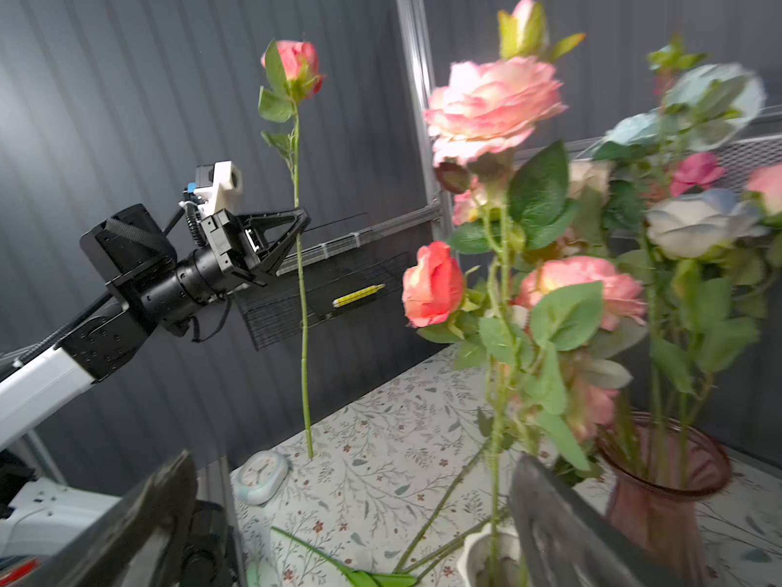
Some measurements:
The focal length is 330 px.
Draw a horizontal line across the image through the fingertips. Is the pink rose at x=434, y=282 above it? Yes.
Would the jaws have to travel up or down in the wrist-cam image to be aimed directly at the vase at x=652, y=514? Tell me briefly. Down, toward the vase at x=652, y=514.
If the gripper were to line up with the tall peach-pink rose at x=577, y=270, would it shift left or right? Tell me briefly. Going by the photo, right.
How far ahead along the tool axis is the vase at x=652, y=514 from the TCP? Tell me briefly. About 4.9 inches.
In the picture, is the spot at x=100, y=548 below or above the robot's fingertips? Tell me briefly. In the picture, the spot at x=100, y=548 is below the robot's fingertips.
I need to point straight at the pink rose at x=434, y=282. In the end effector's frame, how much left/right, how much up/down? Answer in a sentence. Go 2.9 inches to the right and 1.6 inches down.
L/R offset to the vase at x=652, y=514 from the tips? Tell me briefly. Estimate: 11.4 inches to the right.
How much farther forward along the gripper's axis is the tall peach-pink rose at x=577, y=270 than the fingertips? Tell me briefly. The tall peach-pink rose at x=577, y=270: 5.2 inches.
